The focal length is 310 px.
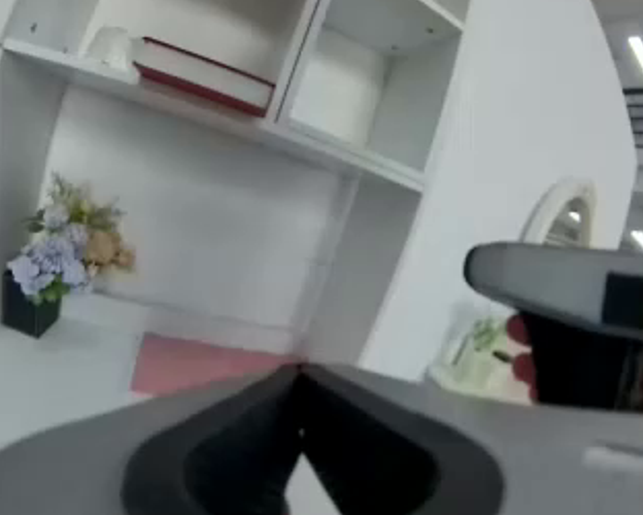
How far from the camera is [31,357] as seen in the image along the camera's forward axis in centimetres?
43.8

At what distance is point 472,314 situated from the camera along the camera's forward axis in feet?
3.700

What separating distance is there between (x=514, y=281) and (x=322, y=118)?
26.08 inches

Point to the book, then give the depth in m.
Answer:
(205, 73), 0.316 m

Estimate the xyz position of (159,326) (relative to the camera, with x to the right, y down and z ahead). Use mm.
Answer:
(-382, 175, 685)

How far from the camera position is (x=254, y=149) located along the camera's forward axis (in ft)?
2.117

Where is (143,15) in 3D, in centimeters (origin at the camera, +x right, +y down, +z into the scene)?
(-36.1, -49.5, 45.8)

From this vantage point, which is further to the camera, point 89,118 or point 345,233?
point 345,233

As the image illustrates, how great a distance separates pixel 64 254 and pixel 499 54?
1293 mm

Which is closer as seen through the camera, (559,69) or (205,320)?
(205,320)

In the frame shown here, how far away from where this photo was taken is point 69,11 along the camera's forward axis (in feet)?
1.089

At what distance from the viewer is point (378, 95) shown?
2.337ft

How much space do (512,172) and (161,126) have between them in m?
1.113

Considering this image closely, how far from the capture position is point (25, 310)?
1.496 ft

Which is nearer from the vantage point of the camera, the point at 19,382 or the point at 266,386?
the point at 266,386

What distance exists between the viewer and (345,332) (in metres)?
0.679

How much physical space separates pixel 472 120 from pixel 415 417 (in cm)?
102.9

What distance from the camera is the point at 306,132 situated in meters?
0.428
